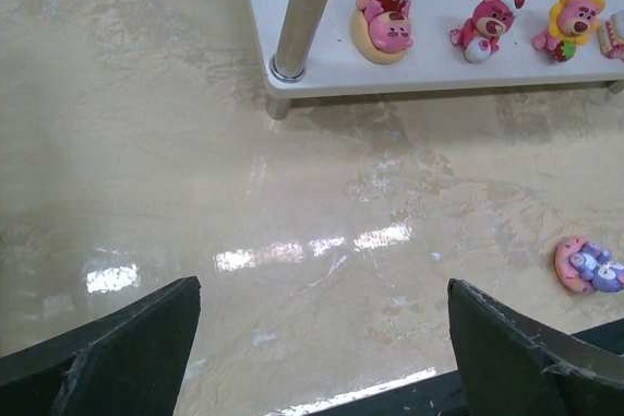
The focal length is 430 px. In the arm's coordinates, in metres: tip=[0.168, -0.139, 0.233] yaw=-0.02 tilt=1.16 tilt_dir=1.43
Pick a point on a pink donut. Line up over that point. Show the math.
Pink donut: pixel (567, 274)
Where the gripper would land: (259, 328)
Offset right in the image ~ 0.313 m
Offset up in the image ~ 0.059 m
Image right, in the arm's axes = (cos(yaw), sin(yaw)) = (cos(-0.02), sin(-0.02)) = (1.000, -0.020)
Image up, in the arm's axes = (-sin(yaw), cos(yaw)) = (0.020, 1.000)
Move = offset right * image right + offset up * image up = 0.313 * (1.000, -0.020) + 0.059 * (0.020, 1.000) = (0.314, 0.053) m
Goal = tip + move = (0.168, -0.139) + (0.314, 0.053) = (0.482, -0.086) m
Distance to move = sqrt(0.314**2 + 0.053**2) = 0.318 m
Lined up already (within 0.02 m)? 0.318 >= 0.02, so no
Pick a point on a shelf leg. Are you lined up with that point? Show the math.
Shelf leg: pixel (276, 107)
Where the gripper would land: (259, 328)
Offset right in the image ~ 0.001 m
Offset up in the image ~ 0.197 m
Image right, in the arm's axes = (cos(yaw), sin(yaw)) = (cos(-0.02), sin(-0.02)) = (1.000, -0.020)
Image up, in the arm's axes = (-sin(yaw), cos(yaw)) = (0.020, 1.000)
Move = offset right * image right + offset up * image up = 0.001 * (1.000, -0.020) + 0.197 * (0.020, 1.000) = (0.005, 0.197) m
Goal = tip + move = (0.168, -0.139) + (0.005, 0.197) = (0.173, 0.058) m
Distance to move = sqrt(0.005**2 + 0.197**2) = 0.197 m
Lined up (within 0.02 m)? 0.197 >= 0.02, so no
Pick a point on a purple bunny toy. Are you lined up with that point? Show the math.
Purple bunny toy: pixel (608, 276)
Where the gripper would land: (259, 328)
Offset right in the image ~ 0.336 m
Offset up in the image ~ 0.053 m
Image right, in the arm's axes = (cos(yaw), sin(yaw)) = (cos(-0.02), sin(-0.02)) = (1.000, -0.020)
Image up, in the arm's axes = (-sin(yaw), cos(yaw)) = (0.020, 1.000)
Move = offset right * image right + offset up * image up = 0.336 * (1.000, -0.020) + 0.053 * (0.020, 1.000) = (0.337, 0.046) m
Goal = tip + move = (0.168, -0.139) + (0.337, 0.046) = (0.505, -0.093) m
Distance to move = sqrt(0.337**2 + 0.046**2) = 0.340 m
Lined up (within 0.02 m)? 0.340 >= 0.02, so no
